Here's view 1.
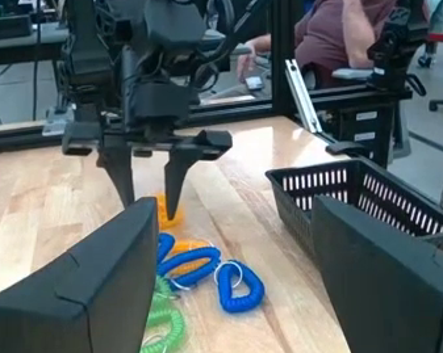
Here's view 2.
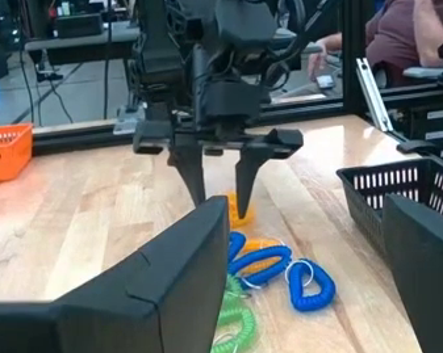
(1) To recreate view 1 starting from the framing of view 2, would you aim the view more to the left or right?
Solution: right
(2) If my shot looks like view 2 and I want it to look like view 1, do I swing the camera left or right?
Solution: right
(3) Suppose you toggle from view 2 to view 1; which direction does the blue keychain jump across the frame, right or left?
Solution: left
